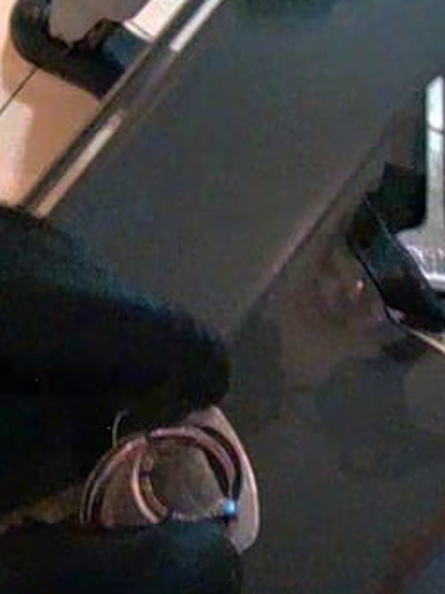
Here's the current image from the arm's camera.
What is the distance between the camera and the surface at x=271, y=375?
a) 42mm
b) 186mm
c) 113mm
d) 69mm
c
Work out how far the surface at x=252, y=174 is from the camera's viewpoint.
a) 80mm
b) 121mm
b
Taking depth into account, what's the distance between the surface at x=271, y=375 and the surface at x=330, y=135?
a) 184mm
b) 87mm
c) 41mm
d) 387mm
c
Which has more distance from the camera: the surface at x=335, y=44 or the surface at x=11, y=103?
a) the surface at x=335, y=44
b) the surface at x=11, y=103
b
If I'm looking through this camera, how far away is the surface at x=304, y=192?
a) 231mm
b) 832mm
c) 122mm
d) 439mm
c
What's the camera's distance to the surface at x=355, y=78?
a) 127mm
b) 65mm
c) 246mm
a
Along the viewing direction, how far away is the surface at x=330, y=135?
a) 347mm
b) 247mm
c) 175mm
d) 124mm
d
